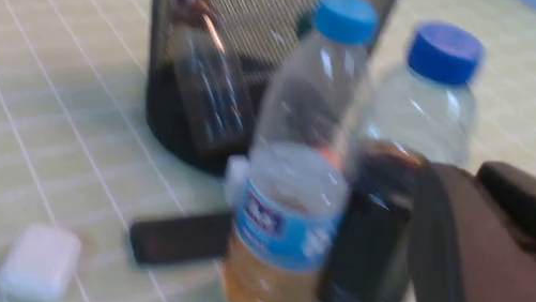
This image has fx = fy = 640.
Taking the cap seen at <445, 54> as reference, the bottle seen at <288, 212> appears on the left side in the photo.
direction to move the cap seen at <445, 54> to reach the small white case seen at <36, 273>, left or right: left
